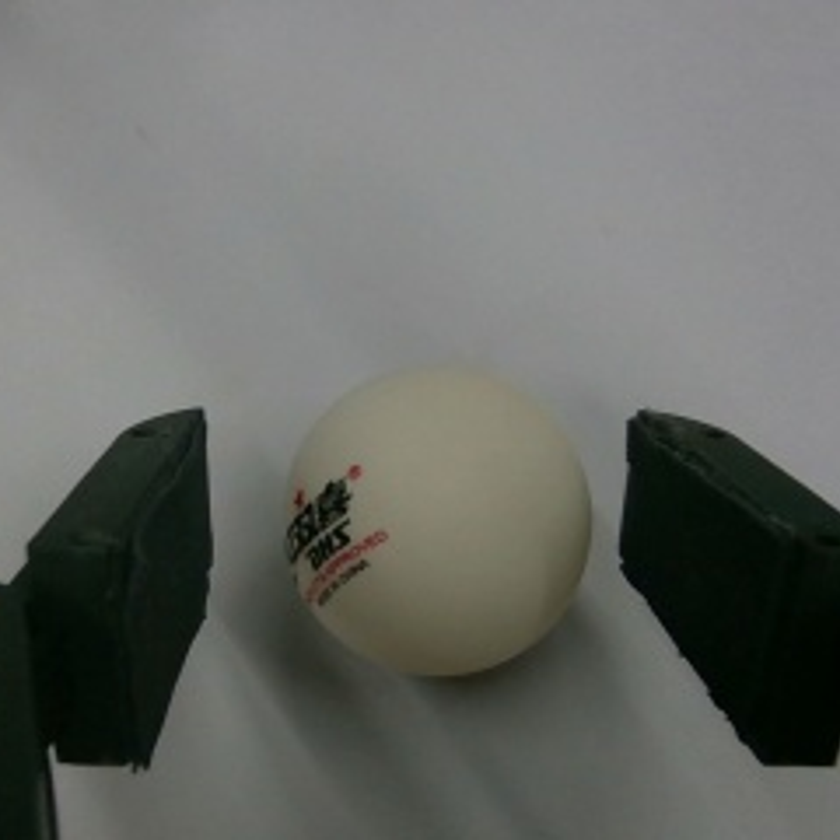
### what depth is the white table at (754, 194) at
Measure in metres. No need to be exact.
0.15 metres

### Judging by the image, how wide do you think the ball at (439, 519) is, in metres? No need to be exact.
0.04 metres

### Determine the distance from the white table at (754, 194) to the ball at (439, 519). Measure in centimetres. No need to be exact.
11 centimetres

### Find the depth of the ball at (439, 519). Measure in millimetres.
81 millimetres

